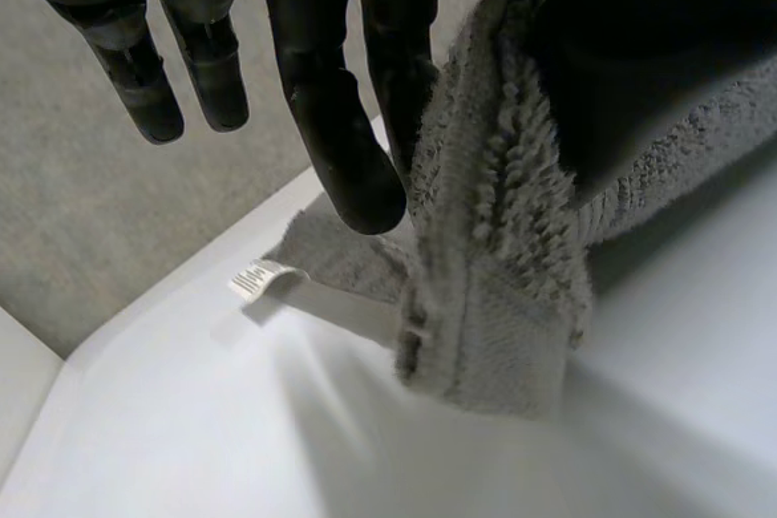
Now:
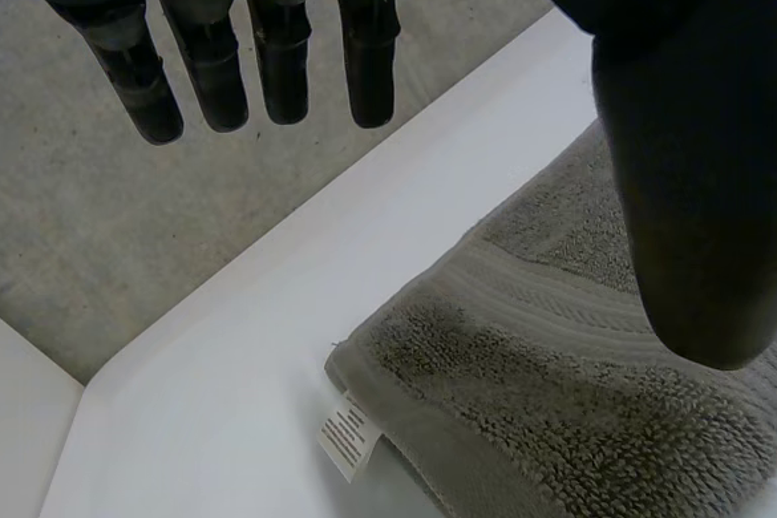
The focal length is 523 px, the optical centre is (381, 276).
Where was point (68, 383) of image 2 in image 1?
[48, 355]
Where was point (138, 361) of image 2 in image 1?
[116, 335]
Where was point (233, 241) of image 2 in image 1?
[215, 220]
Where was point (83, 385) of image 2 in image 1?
[62, 359]
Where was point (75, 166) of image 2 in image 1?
[58, 142]
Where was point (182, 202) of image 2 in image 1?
[165, 180]
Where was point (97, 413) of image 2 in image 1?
[73, 383]
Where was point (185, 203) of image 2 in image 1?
[167, 182]
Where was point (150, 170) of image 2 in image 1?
[133, 148]
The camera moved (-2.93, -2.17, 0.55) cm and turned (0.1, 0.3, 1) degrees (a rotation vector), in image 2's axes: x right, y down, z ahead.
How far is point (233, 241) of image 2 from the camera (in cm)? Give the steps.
Match in image 1: (215, 220)
Lens distortion: small
With the camera's turn undone = (215, 220) rotated by (-0.1, -0.3, -1) degrees = (211, 224)
Parallax in x = 211 - 233 = -22 px
Pixels from centre = 211 - 381 = -170 px
Depth = (focal length * move right - pixels from centre * move ahead) / parallax = (523 * (-2.93) - (-170) * 0.55) / (-22) = (-1532.39 - (-93.5)) / (-22) = -1438.89 / (-22) = 65.4 cm
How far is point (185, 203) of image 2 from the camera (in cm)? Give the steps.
Match in image 1: (167, 182)
Lens distortion: small
With the camera's turn undone = (167, 182) rotated by (-0.1, -0.3, -1) degrees = (162, 187)
Parallax in x = 162 - 185 = -23 px
Pixels from centre = 162 - 381 = -219 px
Depth = (focal length * move right - pixels from centre * move ahead) / parallax = (523 * (-2.93) - (-219) * 0.55) / (-23) = (-1532.39 - (-120.45)) / (-23) = -1411.94 / (-23) = 61.4 cm
